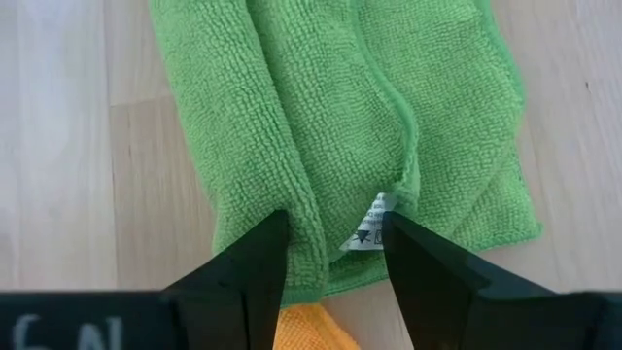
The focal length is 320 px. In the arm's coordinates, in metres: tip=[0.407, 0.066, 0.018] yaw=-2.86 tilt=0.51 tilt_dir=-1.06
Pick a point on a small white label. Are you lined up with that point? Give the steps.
Small white label: pixel (371, 223)
Going straight down, the gripper lands at: (341, 229)
Gap right in the image ≈ 0.010 m
Gap up in the image ≈ 0.002 m
Image right, in the arm's axes = (cos(yaw), sin(yaw)) = (cos(-2.86), sin(-2.86)) = (-0.961, -0.278)
Image up, in the arm's axes = (-sin(yaw), cos(yaw)) = (0.278, -0.961)
Move = gap right × image right + gap up × image up = 0.010 × (-0.961, -0.278) + 0.002 × (0.278, -0.961) = (-0.009, -0.005) m
New position = tip + move = (0.407, 0.066) + (-0.009, -0.005) = (0.398, 0.061) m
Distance to move = √((-0.009)² + (-0.005)²) = 0.010 m
Lined up (within 0.02 m)? 0.010 < 0.02, so yes
